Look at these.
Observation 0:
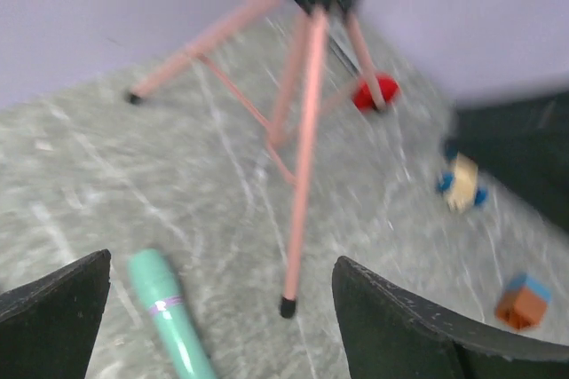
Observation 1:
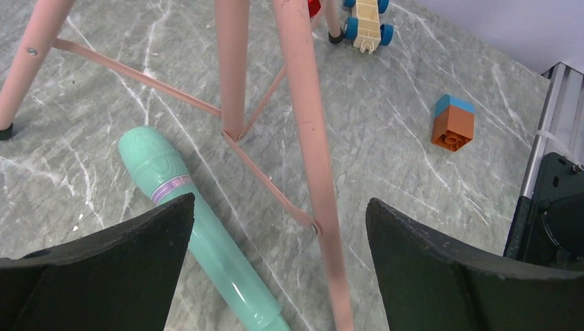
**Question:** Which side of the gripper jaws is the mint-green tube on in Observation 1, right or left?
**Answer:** left

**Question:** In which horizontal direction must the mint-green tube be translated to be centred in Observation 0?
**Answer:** right

